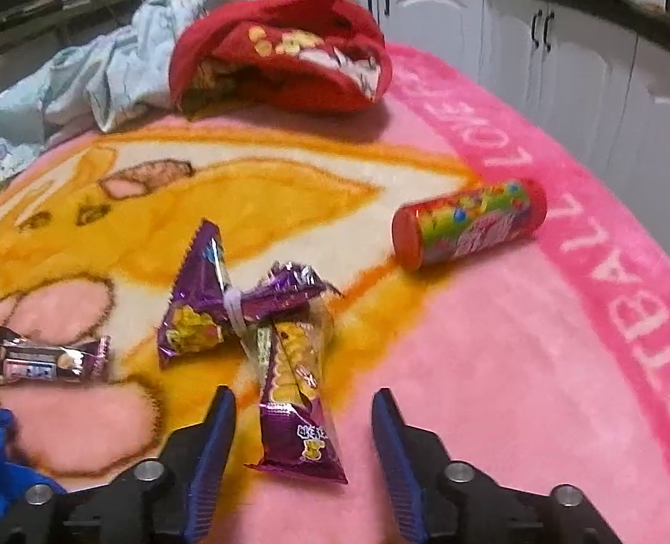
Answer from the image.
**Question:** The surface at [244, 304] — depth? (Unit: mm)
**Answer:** 140 mm

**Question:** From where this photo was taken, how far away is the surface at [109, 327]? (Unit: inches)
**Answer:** 6.6 in

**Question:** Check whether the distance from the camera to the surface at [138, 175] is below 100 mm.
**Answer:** No

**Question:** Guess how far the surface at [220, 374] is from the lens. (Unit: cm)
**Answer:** 14.9 cm

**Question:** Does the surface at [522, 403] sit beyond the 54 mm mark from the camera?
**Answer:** Yes

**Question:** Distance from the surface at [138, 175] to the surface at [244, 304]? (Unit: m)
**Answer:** 0.203 m

